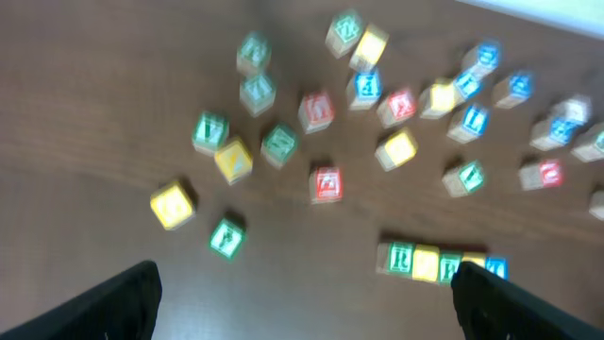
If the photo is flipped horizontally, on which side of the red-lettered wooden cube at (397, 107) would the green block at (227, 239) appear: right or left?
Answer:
Right
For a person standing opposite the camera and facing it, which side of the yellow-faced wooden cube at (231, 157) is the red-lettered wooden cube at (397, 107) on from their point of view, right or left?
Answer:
Left
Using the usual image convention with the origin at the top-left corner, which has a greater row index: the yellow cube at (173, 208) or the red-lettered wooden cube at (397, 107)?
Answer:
The yellow cube
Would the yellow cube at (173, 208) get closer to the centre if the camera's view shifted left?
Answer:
Yes
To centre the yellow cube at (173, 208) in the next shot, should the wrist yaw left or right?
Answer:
Left
